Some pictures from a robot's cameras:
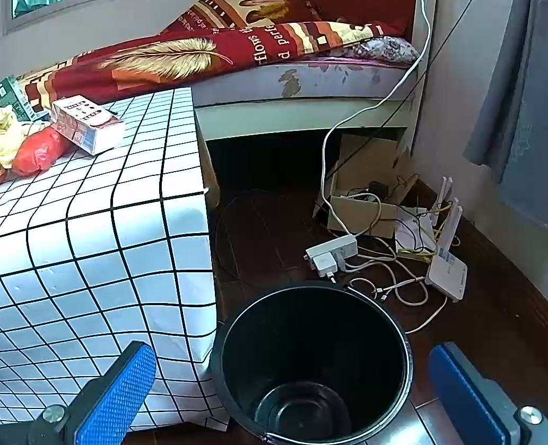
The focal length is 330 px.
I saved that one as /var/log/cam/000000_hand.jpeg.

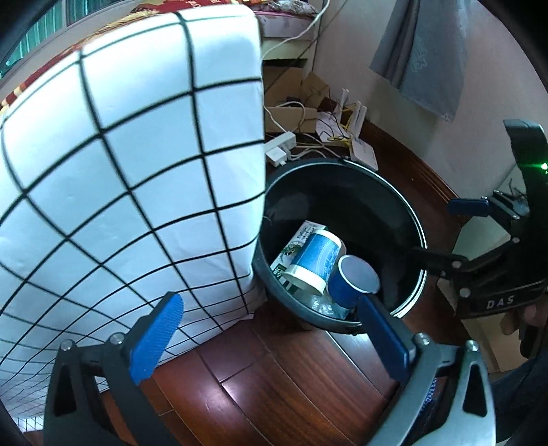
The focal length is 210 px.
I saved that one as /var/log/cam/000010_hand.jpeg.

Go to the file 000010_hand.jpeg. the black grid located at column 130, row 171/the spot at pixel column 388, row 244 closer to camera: The black grid located at column 130, row 171
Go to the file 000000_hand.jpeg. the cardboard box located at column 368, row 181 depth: 107.5cm
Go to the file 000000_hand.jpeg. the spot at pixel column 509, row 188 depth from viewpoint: 52.8cm
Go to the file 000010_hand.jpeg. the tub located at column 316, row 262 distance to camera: 28.1cm
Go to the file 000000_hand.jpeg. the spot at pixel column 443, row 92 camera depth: 86.8cm
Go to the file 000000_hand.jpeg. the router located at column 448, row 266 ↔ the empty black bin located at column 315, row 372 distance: 47.0cm
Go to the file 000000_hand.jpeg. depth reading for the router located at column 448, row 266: 75.7cm
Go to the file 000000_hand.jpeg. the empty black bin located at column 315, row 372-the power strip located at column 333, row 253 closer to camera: The empty black bin
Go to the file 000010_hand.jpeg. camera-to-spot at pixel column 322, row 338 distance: 38.3cm
